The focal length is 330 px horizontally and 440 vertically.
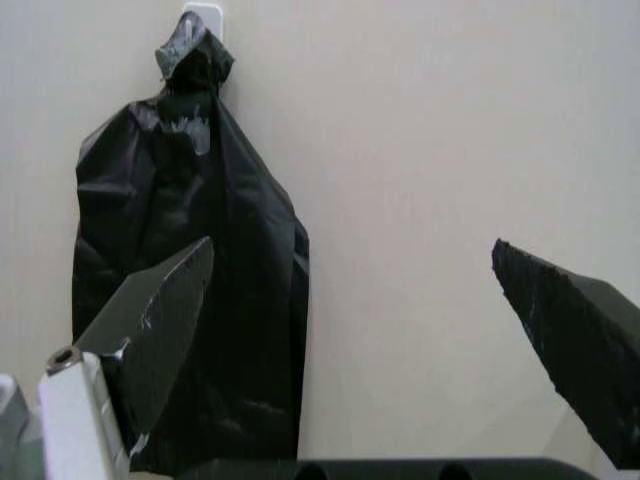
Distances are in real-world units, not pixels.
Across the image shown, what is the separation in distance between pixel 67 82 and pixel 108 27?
0.077 metres

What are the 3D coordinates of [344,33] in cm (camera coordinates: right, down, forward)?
(3.4, -18.3, 37.9)

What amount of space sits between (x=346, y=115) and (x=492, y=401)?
32.1 cm

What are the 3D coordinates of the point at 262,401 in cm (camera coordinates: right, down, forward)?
(-6.4, 14.3, 39.1)

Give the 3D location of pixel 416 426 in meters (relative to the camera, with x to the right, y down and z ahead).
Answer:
(0.130, 0.176, 0.414)

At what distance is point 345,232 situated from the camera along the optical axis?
1.314 ft

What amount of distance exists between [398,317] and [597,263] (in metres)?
0.238

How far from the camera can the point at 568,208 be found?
1.235ft

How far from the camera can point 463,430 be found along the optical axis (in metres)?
0.409

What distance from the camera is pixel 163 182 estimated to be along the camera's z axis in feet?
1.258

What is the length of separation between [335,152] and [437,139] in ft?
0.396

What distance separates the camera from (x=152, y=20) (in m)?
0.397

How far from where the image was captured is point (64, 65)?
0.411 m

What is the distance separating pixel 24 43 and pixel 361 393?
1.787ft

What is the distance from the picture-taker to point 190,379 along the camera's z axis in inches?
15.93

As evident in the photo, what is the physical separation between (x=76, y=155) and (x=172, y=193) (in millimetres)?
153

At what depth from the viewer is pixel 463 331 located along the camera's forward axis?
1.307ft

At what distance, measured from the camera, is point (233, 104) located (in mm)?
399
